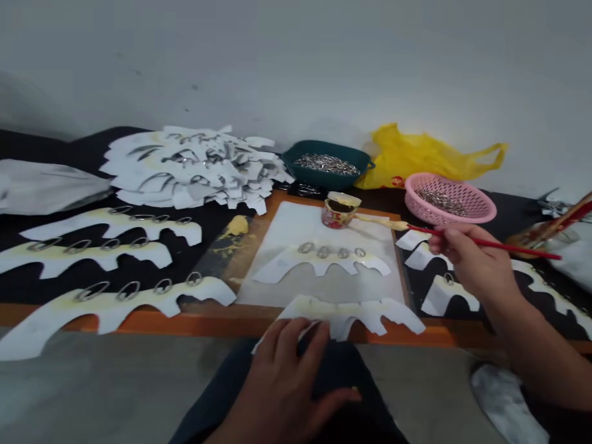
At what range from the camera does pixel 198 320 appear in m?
0.295

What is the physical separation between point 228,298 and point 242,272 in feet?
0.162

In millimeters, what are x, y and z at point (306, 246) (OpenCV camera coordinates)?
(21, 62, 384)

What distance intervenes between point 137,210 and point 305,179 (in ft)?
1.116

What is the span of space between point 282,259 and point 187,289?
0.138 meters

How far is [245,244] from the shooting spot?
1.268 ft

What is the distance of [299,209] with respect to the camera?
18.00 inches

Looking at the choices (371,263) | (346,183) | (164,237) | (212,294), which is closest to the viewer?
(212,294)

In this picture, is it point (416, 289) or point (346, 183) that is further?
point (346, 183)

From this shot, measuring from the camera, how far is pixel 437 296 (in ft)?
1.019

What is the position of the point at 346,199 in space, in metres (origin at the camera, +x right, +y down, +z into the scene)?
(0.091, -0.053, 0.350)

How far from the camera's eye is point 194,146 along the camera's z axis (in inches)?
16.50

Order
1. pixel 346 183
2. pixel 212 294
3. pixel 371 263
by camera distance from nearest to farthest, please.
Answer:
pixel 212 294
pixel 371 263
pixel 346 183

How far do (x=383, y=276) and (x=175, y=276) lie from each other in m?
0.329

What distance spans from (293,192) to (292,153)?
139mm

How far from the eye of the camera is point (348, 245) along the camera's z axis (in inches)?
15.30

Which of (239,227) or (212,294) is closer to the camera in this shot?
(212,294)

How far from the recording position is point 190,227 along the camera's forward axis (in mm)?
406

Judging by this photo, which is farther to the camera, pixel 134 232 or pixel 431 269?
pixel 134 232

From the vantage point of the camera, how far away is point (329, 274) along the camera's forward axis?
1.123ft

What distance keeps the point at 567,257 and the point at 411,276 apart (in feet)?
1.256

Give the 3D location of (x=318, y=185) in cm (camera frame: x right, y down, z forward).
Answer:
(5.8, -12.5, 50.6)

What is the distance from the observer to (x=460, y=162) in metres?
0.418
